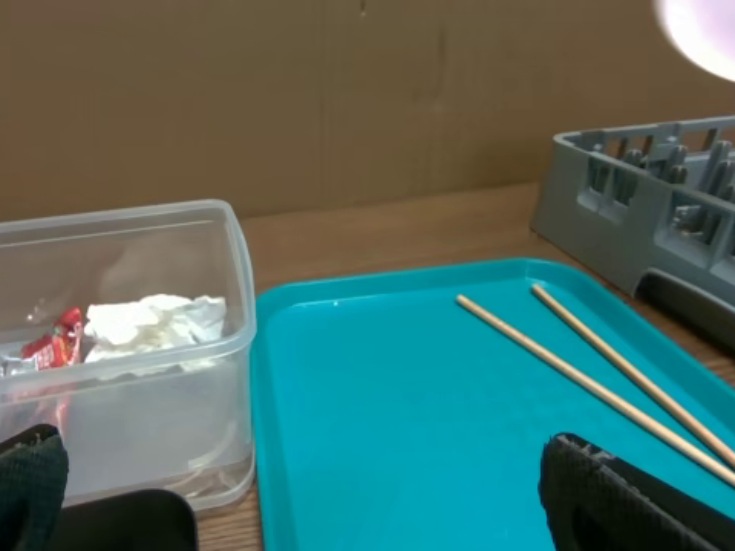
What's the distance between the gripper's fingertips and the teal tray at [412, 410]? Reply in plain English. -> Straight-line range from the fingertips to the teal tray: 250 millimeters.
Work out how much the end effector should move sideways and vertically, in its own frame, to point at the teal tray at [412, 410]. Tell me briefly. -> It's 70 millimeters to the right and 152 millimeters down.
